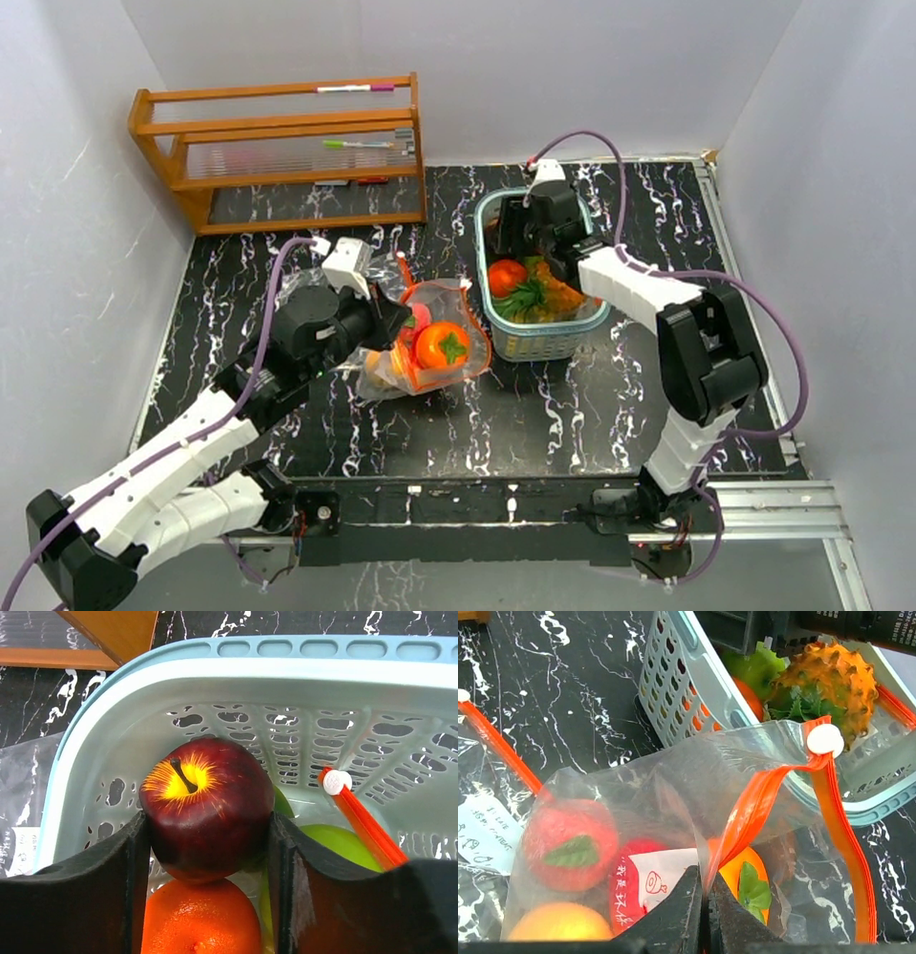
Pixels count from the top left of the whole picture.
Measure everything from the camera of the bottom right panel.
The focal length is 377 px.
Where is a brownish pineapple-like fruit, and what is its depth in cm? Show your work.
Pixel: (836, 679)
Edges: (790, 661), (872, 712)
Size in pixels = sqrt((872 - 790)**2 + (712 - 661)**2) = 97 px
Real size ~ 8.5 cm
Distance = focal length * real size / size in pixels = 377 * 8.5 / 97 = 33.0 cm
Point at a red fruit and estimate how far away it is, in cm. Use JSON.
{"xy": [568, 844], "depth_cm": 28.4}
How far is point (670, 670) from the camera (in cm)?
33.2
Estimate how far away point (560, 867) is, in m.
0.280
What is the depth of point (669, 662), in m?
0.329
